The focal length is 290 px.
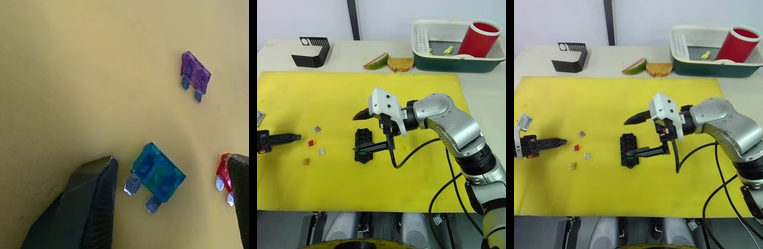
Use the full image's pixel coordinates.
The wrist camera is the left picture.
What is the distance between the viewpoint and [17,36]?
0.282 ft

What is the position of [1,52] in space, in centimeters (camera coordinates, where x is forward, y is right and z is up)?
(8.3, -3.3, 1.9)

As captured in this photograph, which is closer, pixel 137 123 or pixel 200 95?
pixel 137 123

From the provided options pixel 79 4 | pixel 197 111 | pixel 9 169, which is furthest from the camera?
pixel 197 111

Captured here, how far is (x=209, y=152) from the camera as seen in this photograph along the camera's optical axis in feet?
0.435

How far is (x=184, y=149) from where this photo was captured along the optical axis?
12.2 centimetres

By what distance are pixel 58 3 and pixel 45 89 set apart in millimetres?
31

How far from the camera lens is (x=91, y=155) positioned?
8.8 centimetres

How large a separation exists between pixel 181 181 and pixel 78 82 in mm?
51

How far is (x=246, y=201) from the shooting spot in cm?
7.9

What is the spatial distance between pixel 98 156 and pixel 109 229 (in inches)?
0.89

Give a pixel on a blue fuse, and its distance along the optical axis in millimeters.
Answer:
[157,175], 103 millimeters

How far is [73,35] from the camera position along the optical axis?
0.311 feet

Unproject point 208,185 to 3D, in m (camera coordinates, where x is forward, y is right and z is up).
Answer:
(0.129, 0.038, -0.027)

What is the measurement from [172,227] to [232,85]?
0.096m

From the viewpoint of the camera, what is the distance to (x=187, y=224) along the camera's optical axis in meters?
0.110

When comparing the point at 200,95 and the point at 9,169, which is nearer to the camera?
the point at 9,169

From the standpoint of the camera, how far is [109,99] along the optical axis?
0.099 meters
